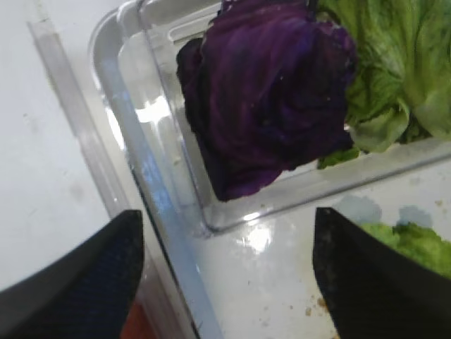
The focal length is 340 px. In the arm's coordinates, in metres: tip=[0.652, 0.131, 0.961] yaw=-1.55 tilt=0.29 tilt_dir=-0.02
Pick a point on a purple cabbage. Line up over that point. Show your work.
Purple cabbage: pixel (268, 91)
Where the gripper would land: (225, 184)
Gap right in the picture ~ 0.023 m
Gap up in the picture ~ 0.056 m
Picture right, in the arm's axes = (cos(yaw), sin(yaw)) = (cos(-1.55), sin(-1.55)) = (0.021, -1.000)
Picture up, in the arm's axes = (-sin(yaw), cos(yaw)) = (1.000, 0.021)
Move = gap right * picture right + gap up * picture up = 0.023 * (0.021, -1.000) + 0.056 * (1.000, 0.021) = (0.056, -0.022) m
Target = tip + move = (0.652, 0.131) + (0.056, -0.022) = (0.708, 0.109) m
Distance to move = sqrt(0.056**2 + (-0.022)**2) = 0.060 m
Lined up to begin with (within 0.02 m)? 0.060 >= 0.02, so no
